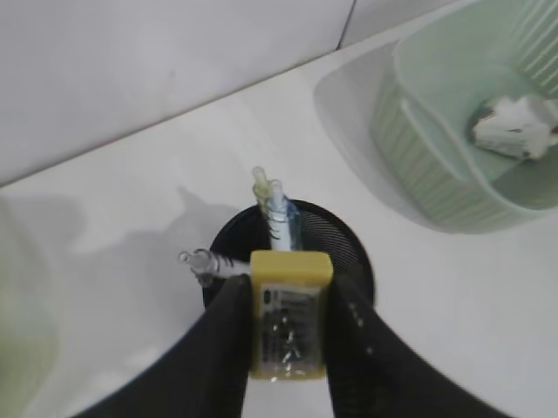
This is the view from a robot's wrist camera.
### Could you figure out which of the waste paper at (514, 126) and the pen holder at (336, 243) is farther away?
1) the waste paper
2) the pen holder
1

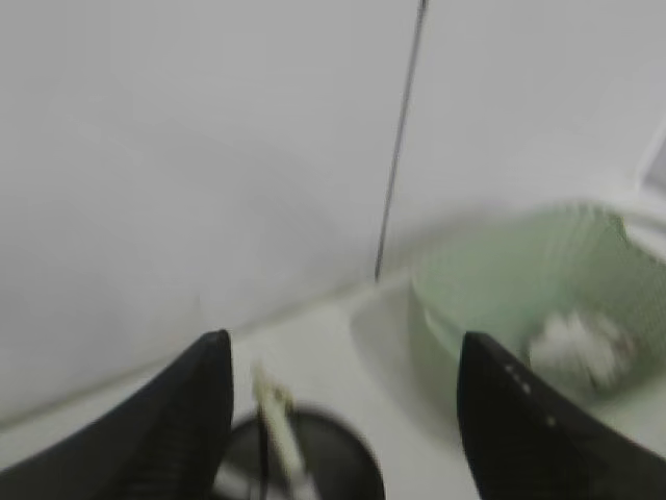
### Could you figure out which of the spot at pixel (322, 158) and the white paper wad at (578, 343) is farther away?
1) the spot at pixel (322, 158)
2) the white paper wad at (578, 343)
2

